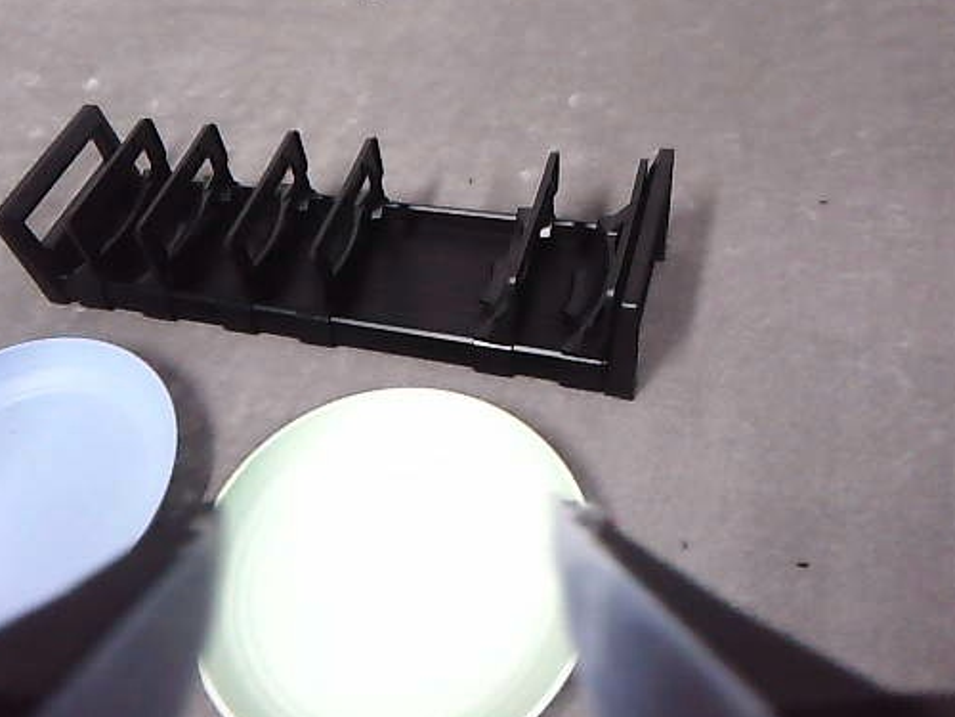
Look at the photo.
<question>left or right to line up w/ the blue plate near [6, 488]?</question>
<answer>Left</answer>
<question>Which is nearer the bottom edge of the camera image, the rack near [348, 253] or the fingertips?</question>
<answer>The fingertips</answer>
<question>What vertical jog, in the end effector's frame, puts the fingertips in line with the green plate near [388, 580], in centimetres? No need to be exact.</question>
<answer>Down 19 centimetres</answer>
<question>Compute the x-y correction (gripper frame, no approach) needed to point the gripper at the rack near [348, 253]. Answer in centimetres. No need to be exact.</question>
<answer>Left 3 centimetres, down 6 centimetres</answer>
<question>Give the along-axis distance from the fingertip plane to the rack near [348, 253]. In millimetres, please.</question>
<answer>415 millimetres</answer>
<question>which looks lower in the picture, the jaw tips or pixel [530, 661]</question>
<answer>Pixel [530, 661]</answer>
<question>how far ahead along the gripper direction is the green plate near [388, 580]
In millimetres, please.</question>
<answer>247 millimetres</answer>
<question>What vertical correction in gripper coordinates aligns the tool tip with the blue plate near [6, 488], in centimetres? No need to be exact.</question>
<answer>Down 18 centimetres</answer>
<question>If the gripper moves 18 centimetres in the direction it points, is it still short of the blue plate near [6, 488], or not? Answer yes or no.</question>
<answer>Yes</answer>
